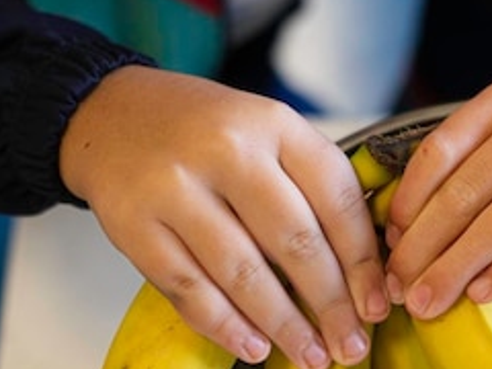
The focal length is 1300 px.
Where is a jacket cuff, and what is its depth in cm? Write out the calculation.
Position in the image: (56, 101)
Edge pixels: (25, 187), (83, 27)
Size in pixels = sqrt((83 - 25)**2 + (187 - 27)**2) = 170 px
Actual size ~ 7.7 cm
Depth = focal length * actual size / size in pixels = 1300 * 7.7 / 170 = 58.9 cm
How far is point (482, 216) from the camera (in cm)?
54.0
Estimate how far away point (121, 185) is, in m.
0.562
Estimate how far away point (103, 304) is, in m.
0.759
